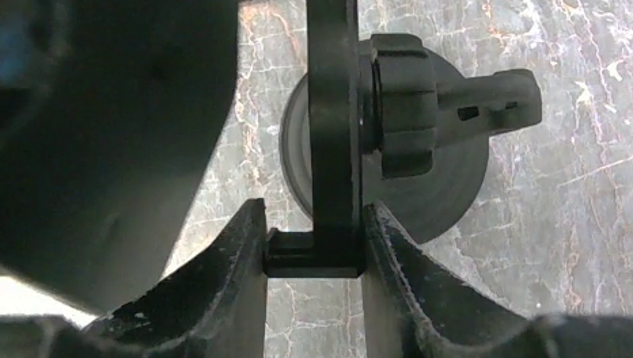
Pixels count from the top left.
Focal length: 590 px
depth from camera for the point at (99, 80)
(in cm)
7.4 cm
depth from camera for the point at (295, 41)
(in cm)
31.4 cm
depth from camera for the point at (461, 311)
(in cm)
8.0 cm
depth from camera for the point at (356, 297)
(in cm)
31.6 cm
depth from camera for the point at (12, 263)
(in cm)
6.9 cm
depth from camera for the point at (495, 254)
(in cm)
32.7 cm
